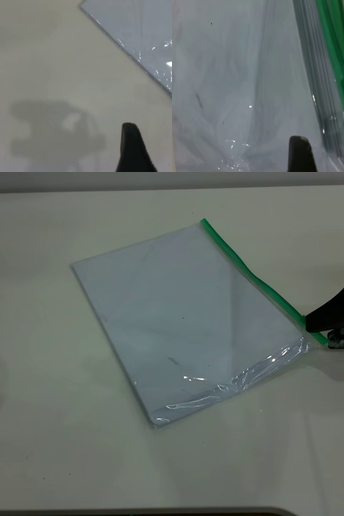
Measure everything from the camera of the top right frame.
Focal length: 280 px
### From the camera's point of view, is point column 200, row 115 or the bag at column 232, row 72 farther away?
point column 200, row 115

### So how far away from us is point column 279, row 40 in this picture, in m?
0.202 m

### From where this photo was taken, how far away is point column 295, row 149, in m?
0.110 m

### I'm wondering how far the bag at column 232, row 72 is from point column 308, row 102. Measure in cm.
7.9 cm

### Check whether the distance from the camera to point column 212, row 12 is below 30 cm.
yes

